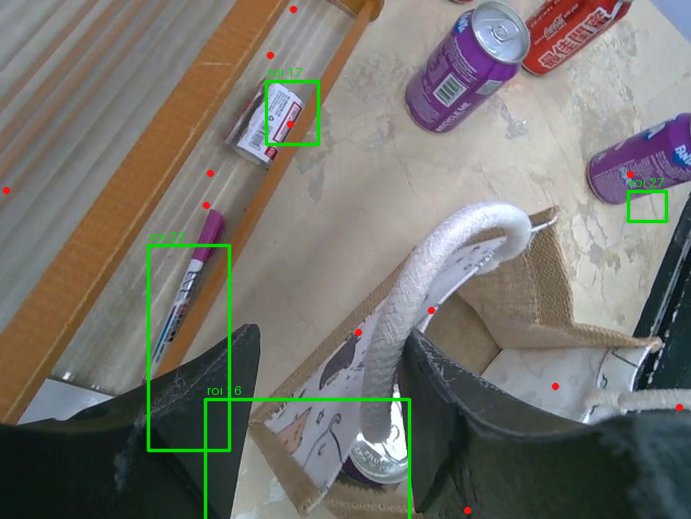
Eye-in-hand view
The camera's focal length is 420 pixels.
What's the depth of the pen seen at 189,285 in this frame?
0.32 m
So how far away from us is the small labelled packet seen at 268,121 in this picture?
0.35 m
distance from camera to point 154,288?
0.32 m
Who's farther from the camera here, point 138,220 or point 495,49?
point 495,49
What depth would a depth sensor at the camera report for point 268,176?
0.33 m
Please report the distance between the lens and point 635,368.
0.25 m
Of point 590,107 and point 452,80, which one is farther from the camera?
point 590,107
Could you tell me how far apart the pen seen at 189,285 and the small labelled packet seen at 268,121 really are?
0.15 m
